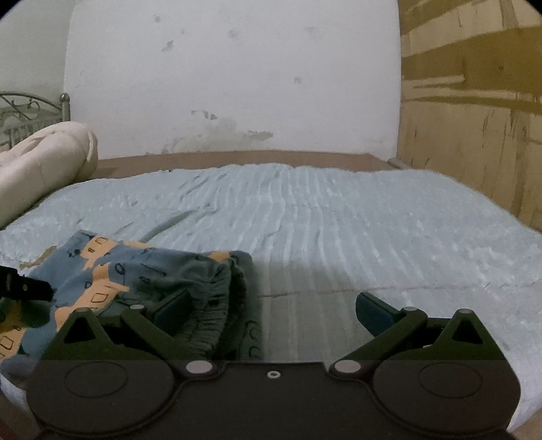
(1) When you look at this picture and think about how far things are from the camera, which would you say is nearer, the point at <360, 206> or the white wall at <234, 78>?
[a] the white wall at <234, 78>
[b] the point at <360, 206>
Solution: [b]
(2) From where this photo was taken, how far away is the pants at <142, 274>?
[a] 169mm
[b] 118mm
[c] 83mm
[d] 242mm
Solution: [a]
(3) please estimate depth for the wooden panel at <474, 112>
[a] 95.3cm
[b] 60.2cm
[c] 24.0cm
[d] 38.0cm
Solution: [b]
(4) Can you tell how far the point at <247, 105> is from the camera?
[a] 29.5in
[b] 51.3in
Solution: [b]
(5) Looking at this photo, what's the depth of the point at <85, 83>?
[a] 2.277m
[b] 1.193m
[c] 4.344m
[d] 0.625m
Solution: [b]
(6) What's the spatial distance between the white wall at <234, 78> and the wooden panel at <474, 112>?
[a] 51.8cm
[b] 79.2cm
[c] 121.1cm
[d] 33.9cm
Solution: [c]
